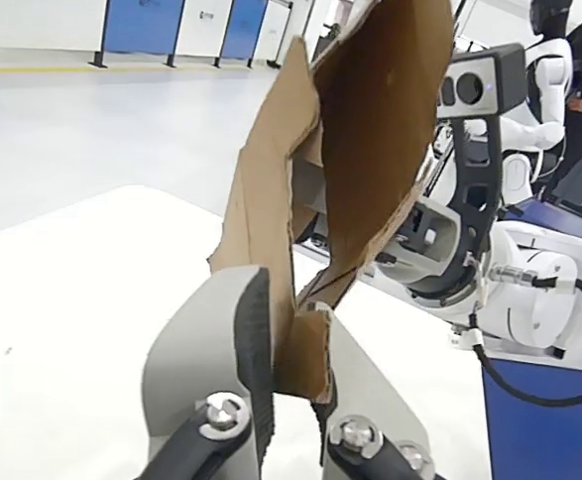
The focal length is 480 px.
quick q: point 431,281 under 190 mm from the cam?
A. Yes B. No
B
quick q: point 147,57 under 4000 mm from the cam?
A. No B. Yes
A
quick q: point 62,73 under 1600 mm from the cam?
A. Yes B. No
B
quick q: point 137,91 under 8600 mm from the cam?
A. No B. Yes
B
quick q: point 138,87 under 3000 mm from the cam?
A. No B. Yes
A
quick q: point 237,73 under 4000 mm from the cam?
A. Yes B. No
B
